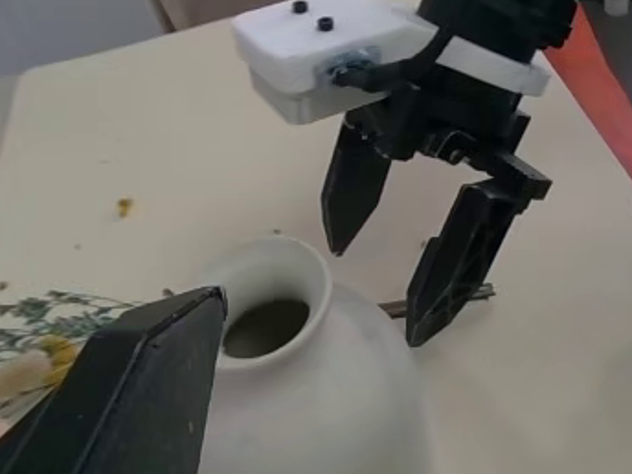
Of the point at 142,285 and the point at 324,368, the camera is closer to the point at 324,368.
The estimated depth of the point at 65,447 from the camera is 6.6 centimeters.
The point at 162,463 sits 7.8 centimeters from the camera.
